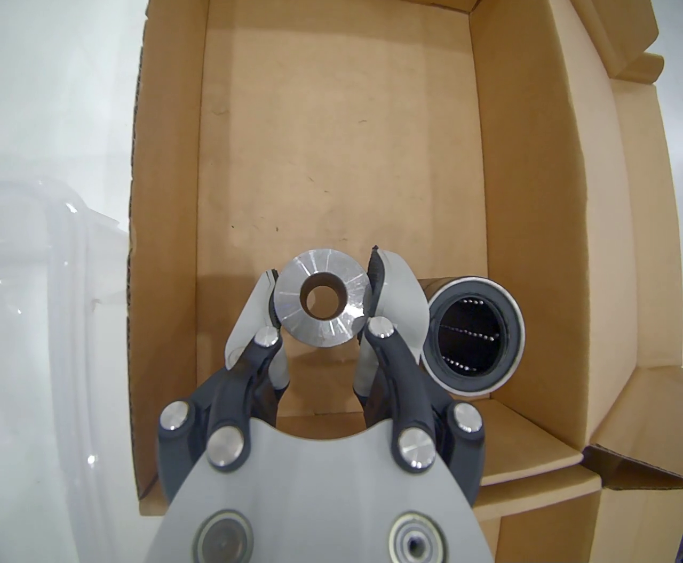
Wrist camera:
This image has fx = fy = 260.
Work out how far the cylindrical bearing located at (473, 348) is from the camera's viewpoint. Round it. -> 5 inches
